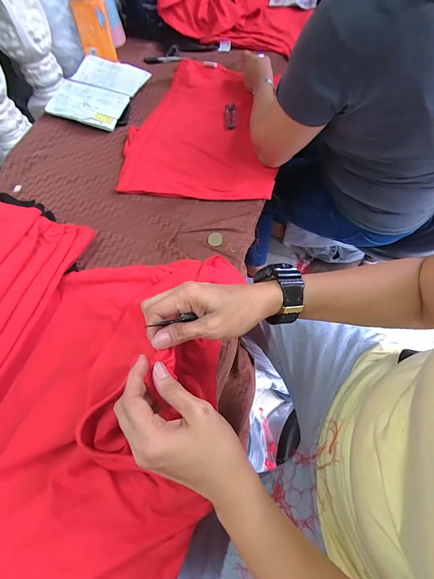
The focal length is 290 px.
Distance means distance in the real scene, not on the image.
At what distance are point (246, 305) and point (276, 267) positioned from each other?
62mm

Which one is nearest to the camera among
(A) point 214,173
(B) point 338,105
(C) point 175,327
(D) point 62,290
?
(C) point 175,327

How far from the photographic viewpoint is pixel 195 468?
0.23 meters

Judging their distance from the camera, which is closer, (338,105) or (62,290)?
(338,105)

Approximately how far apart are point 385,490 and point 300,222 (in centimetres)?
64.4

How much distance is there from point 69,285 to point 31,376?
15.2 cm

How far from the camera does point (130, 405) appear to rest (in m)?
0.25

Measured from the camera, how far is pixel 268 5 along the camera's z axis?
2.981ft

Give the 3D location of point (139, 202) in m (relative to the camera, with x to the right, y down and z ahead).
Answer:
(-0.163, -0.183, 0.613)

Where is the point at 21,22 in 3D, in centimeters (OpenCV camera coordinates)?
(-46.2, -63.1, 68.7)

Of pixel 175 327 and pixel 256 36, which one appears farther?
pixel 256 36

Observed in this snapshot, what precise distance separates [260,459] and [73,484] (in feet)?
2.22

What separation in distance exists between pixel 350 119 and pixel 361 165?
0.334 ft

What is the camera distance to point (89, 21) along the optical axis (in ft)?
2.58

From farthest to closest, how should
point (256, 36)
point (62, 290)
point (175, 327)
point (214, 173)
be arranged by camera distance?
point (256, 36)
point (214, 173)
point (62, 290)
point (175, 327)

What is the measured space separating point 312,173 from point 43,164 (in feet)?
2.10

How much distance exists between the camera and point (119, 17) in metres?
0.84

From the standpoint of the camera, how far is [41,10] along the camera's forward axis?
2.360 feet

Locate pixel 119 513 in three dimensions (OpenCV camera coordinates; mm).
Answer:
(-107, 246, 319)

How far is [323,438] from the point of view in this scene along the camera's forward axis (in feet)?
1.36

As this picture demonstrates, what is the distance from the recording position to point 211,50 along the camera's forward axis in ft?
2.79

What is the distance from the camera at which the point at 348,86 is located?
41.1 cm

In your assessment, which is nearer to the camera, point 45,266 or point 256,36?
point 45,266
